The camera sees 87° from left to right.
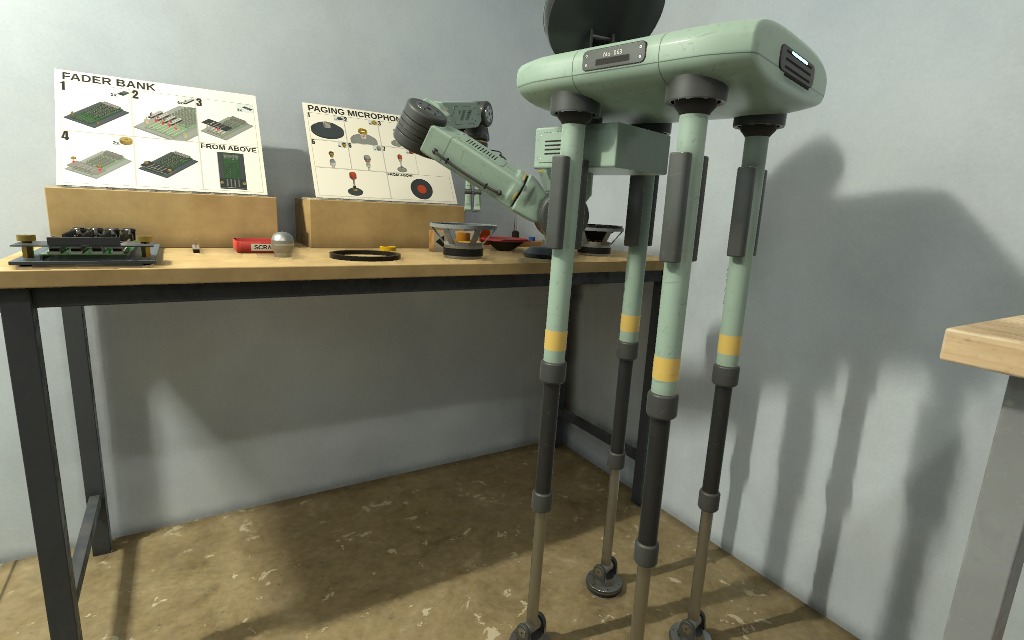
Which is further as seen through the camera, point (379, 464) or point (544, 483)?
point (379, 464)

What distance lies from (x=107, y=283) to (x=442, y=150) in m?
0.66

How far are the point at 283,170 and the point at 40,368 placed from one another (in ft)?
2.78

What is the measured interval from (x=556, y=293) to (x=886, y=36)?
0.93 metres

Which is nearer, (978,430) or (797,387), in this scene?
(978,430)

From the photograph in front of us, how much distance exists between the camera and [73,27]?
4.194 feet

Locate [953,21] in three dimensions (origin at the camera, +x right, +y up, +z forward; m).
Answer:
(0.880, 0.595, 1.070)

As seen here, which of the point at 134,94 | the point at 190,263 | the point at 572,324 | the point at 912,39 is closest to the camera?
the point at 190,263

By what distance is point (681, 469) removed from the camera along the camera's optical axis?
1751 mm

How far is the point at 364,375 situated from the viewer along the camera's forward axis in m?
1.83

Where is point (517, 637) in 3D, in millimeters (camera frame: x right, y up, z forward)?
(12, -715, 1209)

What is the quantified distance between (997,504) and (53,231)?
1699 millimetres

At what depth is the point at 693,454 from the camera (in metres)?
1.70

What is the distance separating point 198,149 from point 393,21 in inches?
28.31

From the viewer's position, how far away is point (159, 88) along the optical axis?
1334mm

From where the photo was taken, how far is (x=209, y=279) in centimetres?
100.2

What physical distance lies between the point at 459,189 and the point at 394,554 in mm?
1187

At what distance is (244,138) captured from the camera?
1.40 metres

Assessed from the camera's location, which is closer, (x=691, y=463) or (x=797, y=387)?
(x=797, y=387)

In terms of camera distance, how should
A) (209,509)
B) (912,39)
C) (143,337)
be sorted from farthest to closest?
(209,509)
(143,337)
(912,39)

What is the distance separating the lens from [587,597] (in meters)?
1.40

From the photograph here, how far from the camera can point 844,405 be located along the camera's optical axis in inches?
51.14

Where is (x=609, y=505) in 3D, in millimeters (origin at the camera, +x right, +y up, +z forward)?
(251, -477, 1379)
